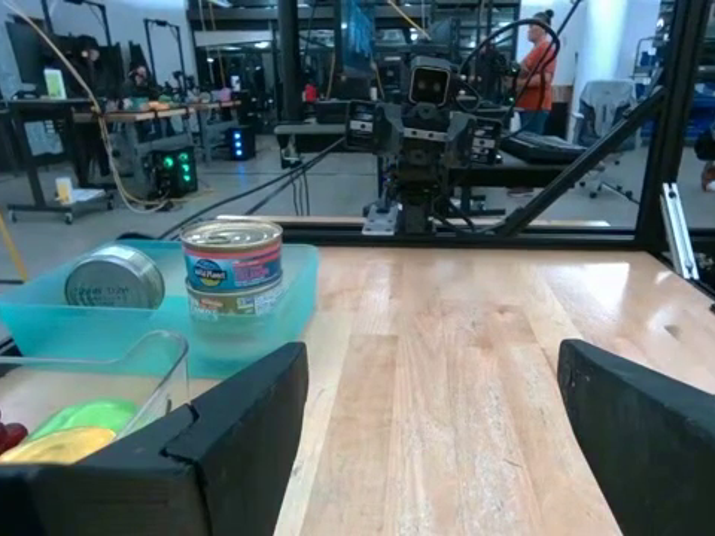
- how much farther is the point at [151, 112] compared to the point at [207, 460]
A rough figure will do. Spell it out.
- four hundred sixty-one centimetres
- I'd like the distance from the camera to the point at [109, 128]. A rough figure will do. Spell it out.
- four hundred sixty-four centimetres
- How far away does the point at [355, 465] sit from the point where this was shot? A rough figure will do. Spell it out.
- thirty-three centimetres
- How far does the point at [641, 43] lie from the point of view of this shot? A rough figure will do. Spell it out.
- four hundred sixty-three centimetres
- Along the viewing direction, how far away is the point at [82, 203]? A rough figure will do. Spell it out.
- four hundred twenty-nine centimetres
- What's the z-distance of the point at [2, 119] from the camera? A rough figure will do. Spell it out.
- four hundred thirty-one centimetres
